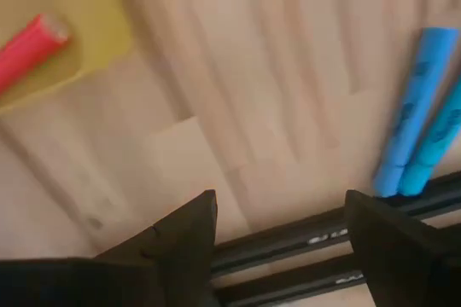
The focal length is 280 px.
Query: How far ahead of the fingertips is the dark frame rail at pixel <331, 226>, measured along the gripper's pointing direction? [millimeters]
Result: 94
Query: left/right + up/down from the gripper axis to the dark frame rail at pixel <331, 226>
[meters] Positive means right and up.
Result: 0.051, -0.077
